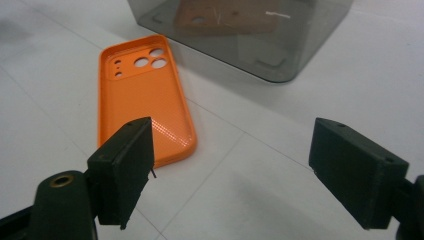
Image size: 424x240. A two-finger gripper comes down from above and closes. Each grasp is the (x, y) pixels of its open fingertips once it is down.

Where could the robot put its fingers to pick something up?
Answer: [[95, 109], [187, 83]]

